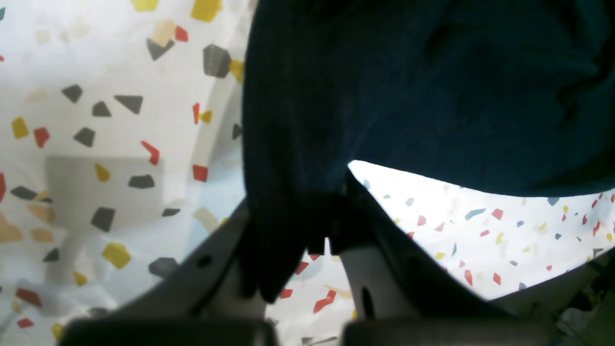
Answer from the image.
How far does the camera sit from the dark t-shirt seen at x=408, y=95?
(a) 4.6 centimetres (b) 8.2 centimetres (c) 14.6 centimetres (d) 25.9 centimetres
c
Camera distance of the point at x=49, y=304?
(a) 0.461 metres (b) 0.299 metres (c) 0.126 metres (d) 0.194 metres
c
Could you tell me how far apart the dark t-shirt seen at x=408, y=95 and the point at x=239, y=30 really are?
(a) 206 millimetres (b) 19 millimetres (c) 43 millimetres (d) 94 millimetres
d
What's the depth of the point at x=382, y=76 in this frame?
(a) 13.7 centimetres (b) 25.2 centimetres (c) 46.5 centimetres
a
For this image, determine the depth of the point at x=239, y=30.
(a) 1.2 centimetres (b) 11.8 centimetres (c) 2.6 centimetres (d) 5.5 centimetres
b
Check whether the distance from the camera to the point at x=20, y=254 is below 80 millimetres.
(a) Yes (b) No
b
